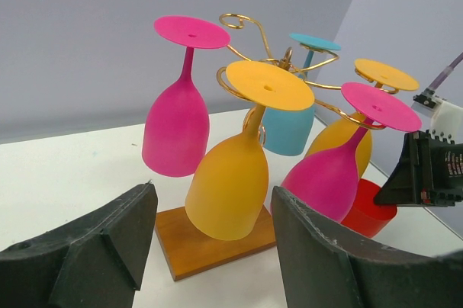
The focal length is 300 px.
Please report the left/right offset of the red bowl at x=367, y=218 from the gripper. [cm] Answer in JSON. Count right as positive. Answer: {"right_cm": 20.9}
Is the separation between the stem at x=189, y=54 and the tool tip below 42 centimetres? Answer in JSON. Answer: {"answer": true}
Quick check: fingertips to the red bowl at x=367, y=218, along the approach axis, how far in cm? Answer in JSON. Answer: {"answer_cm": 11.9}
